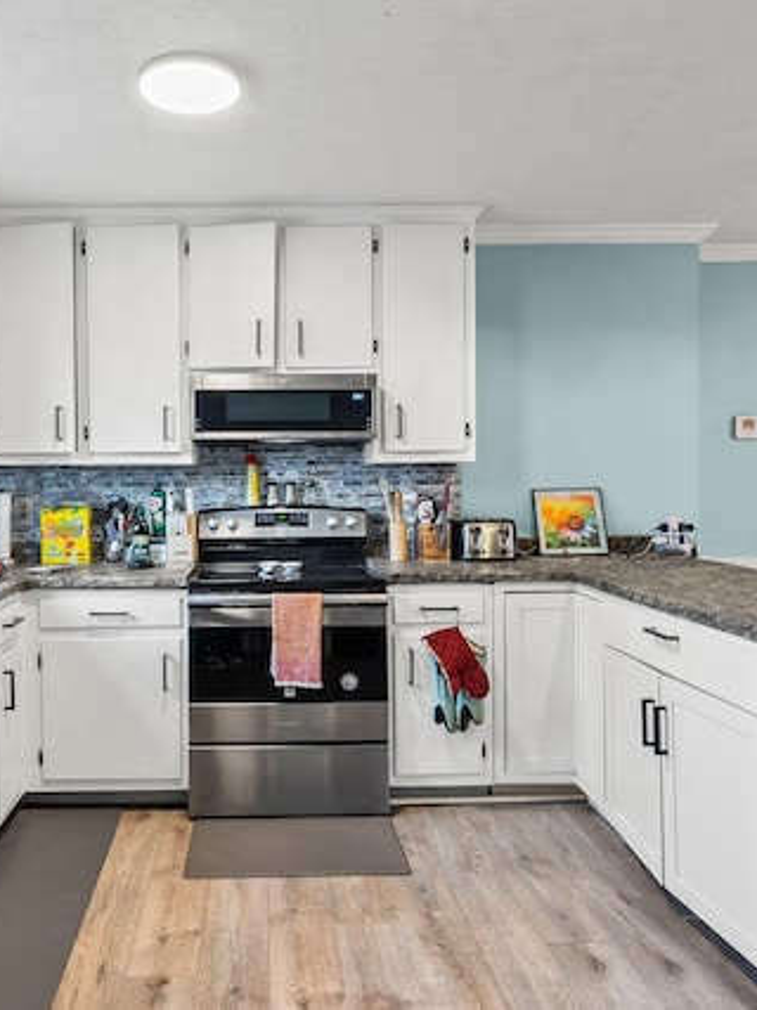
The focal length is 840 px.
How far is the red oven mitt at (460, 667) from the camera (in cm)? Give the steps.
Edges: (441, 628), (482, 699)
Actual size ≈ 30.3 cm
Size in pixels = √((482 - 441)² + (699 - 628)²) = 82 px
Distance = focal length · actual size / size in pixels = 840 · 30.3 / 82 = 310.4 cm
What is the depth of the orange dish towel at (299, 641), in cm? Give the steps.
Edges: (297, 593), (296, 689)
Actual size ≈ 34.6 cm
Size in pixels = √((297 - 296)² + (689 - 593)²) = 96 px
Distance = focal length · actual size / size in pixels = 840 · 34.6 / 96 = 302.8 cm
